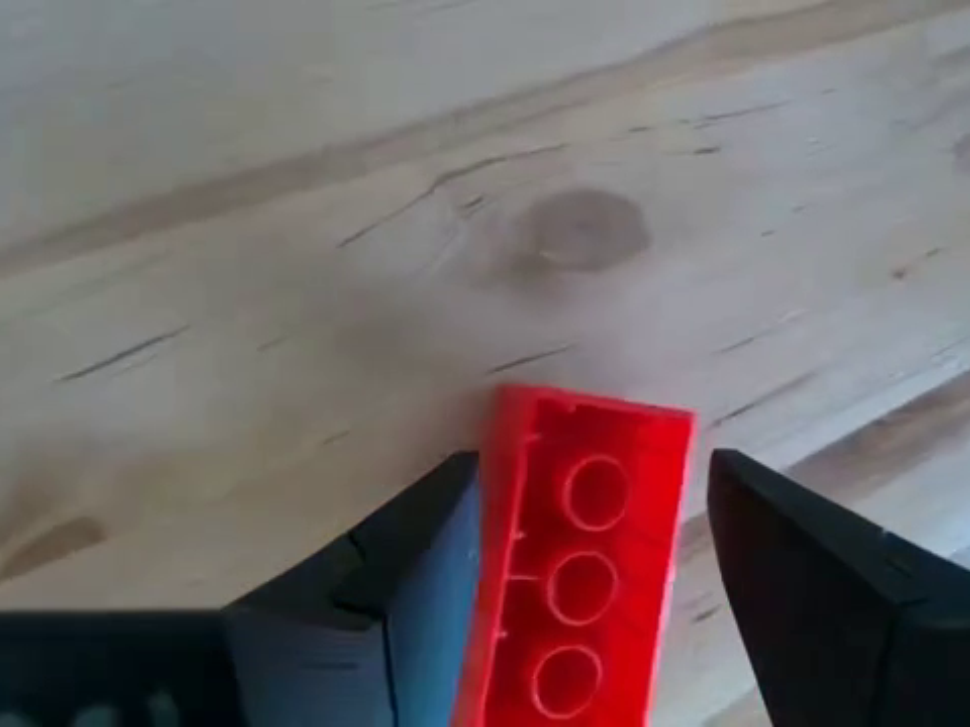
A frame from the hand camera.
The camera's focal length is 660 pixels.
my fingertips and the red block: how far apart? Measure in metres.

0.013 metres

